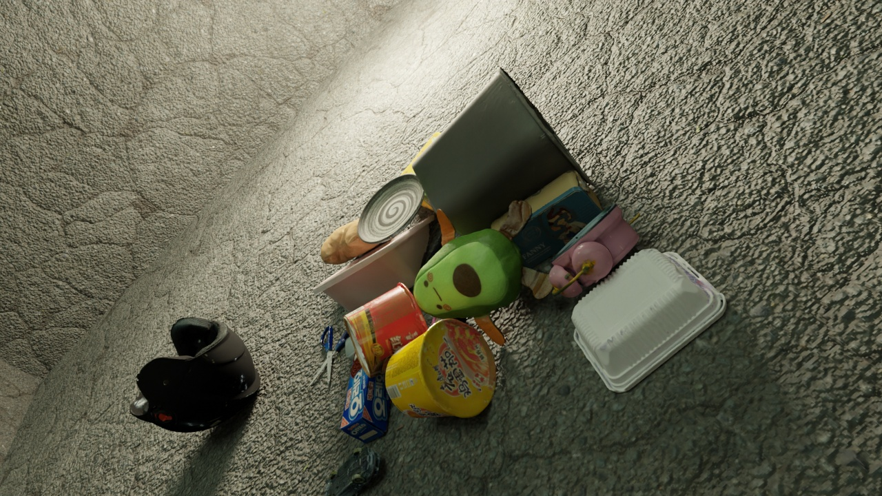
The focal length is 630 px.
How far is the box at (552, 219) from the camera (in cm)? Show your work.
Endpoints: (519, 248), (588, 184)
True span ≈ 14.6 cm
Span in the image = √((588 − 519)² + (248 − 184)²) = 94 px
Distance from the camera = focal length × true span / span in the image = 630 × 14.6 / 94 = 97.9 cm
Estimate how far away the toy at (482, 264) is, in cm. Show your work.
Endpoints: (526, 203), (429, 314)
True span ≈ 22.4 cm
Span in the image = √((526 − 429)² + (314 − 203)²) = 147 px
Distance from the camera = focal length × true span / span in the image = 630 × 22.4 / 147 = 96.0 cm
